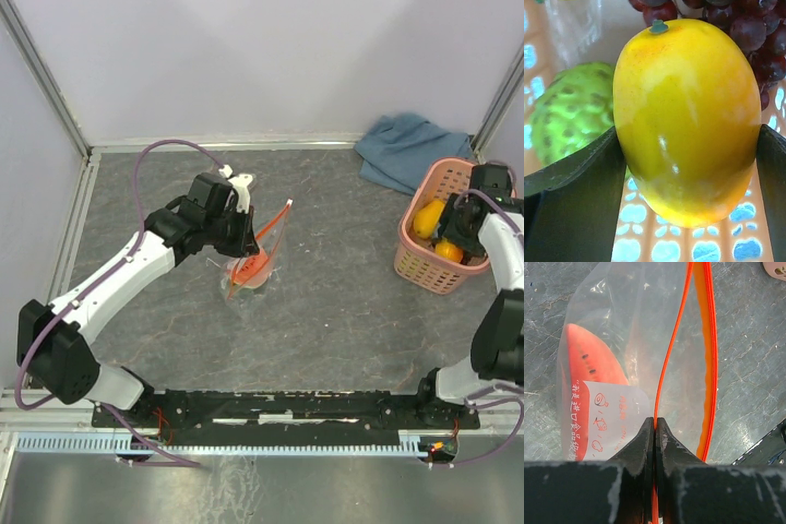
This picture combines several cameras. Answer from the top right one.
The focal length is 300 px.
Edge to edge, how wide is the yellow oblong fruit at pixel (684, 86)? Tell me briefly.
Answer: 6.4 cm or so.
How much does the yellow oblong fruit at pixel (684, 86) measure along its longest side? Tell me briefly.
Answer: 9.2 cm.
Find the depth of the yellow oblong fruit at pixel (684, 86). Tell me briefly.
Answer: 11.4 cm from the camera.
